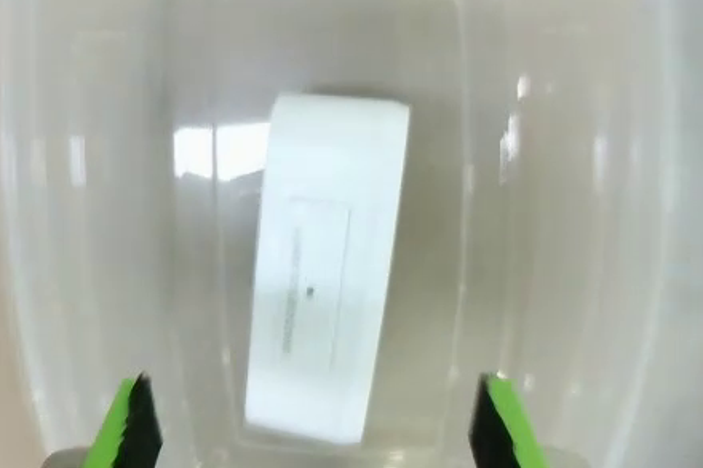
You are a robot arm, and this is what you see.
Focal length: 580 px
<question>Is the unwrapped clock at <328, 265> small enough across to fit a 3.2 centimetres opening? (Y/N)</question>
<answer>N</answer>
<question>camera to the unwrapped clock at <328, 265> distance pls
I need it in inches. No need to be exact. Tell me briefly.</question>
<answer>The distance between the lens and the unwrapped clock at <328, 265> is 8 inches.</answer>
